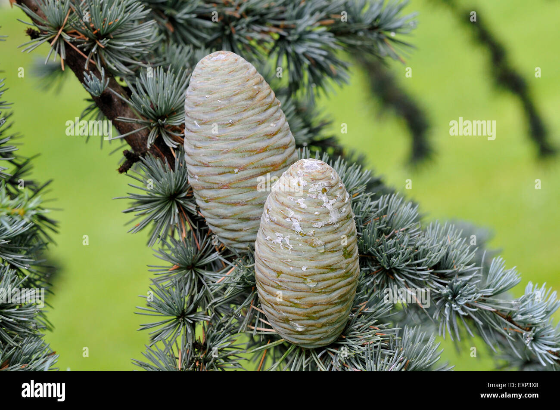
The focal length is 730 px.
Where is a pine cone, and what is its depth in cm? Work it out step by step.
Pixel: (233, 145)
Edges: (228, 51), (238, 248)
Apparent size = √((238 - 228)² + (248 - 51)²) = 197 px
Real size ≈ 8.3 cm
Depth = focal length · real size / apparent size = 730 · 8.3 / 197 = 30.8 cm
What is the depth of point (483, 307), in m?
0.330
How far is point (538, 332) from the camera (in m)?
0.338
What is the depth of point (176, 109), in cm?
34.3
